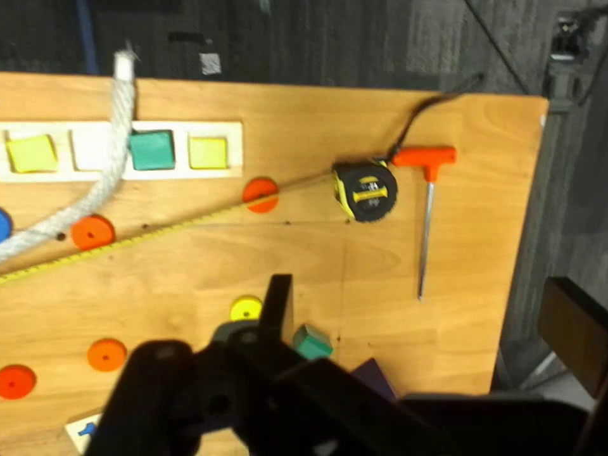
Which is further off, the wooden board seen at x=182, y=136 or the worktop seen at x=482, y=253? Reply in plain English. The worktop lies farther out.
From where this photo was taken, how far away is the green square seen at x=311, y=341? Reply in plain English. 21.0 in or so.
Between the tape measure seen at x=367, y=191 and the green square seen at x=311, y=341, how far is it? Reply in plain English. Best guess: 7.4 in.
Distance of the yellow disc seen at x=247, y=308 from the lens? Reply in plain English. About 20.5 in from the camera.
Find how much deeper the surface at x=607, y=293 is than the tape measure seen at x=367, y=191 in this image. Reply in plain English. by 49.7 in
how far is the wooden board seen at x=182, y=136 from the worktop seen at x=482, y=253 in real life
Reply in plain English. About 14.7 in apart.
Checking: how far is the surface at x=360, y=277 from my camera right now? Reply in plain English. It's 21.5 in away.
